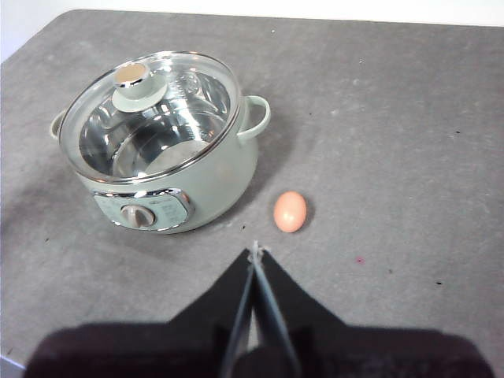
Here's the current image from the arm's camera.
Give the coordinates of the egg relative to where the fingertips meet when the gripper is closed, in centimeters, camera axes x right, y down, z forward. (3.9, 0.6, 31.5)
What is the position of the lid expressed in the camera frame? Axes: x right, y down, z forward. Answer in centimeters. (-14.0, -11.3, 51.5)
